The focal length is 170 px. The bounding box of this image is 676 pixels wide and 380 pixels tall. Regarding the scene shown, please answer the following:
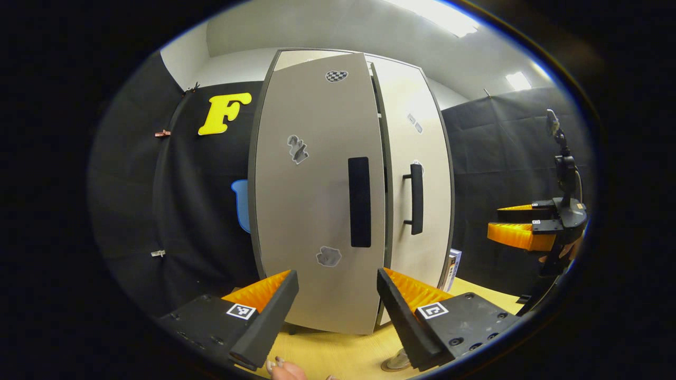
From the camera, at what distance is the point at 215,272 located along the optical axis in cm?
64.5

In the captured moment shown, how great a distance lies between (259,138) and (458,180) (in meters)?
1.414

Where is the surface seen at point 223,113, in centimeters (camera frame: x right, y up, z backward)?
(-64.4, 51.3, -70.0)

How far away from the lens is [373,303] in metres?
0.283

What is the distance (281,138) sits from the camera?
323 mm

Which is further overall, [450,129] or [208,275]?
[450,129]

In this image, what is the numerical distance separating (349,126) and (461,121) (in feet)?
4.624

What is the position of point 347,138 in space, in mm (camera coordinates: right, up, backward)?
(20, 112, -292)

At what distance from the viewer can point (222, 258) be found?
2.215 feet

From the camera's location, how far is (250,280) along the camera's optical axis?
0.714 metres

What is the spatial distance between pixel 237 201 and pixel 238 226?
141 mm

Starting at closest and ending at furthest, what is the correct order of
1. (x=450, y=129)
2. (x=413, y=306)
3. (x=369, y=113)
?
(x=413, y=306)
(x=369, y=113)
(x=450, y=129)

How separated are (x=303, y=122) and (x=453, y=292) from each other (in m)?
0.890

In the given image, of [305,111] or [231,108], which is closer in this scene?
[305,111]

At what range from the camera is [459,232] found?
1.061 metres

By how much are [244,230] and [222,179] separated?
310 mm

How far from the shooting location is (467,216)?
1018mm

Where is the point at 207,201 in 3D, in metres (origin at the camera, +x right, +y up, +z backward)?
(-0.649, -0.053, -0.669)

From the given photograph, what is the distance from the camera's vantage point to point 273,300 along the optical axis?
86 mm

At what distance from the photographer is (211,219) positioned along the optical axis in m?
0.672

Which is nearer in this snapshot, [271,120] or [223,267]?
[271,120]

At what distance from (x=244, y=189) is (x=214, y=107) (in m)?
0.608

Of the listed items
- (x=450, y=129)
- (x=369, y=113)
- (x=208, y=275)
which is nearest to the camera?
(x=369, y=113)
